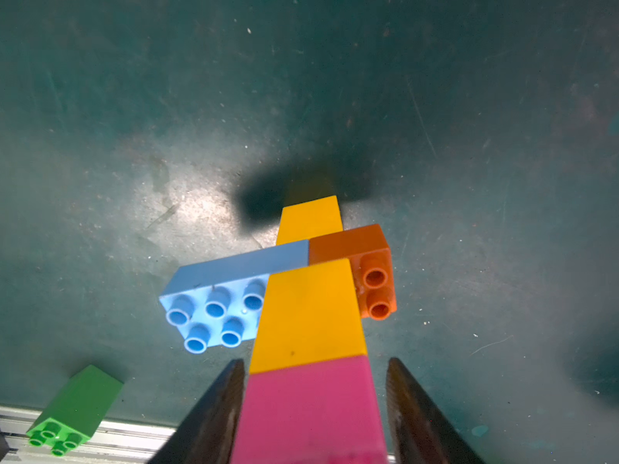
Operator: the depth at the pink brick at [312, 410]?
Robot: About 6.0 centimeters.
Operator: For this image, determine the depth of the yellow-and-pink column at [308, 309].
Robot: About 8.3 centimeters.
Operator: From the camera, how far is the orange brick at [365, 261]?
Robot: About 9.9 centimeters.
